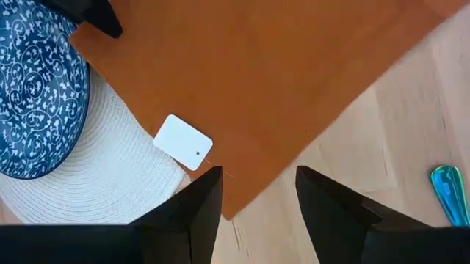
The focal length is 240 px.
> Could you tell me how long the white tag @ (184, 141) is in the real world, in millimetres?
I make the white tag @ (184, 141) about 52 millimetres.
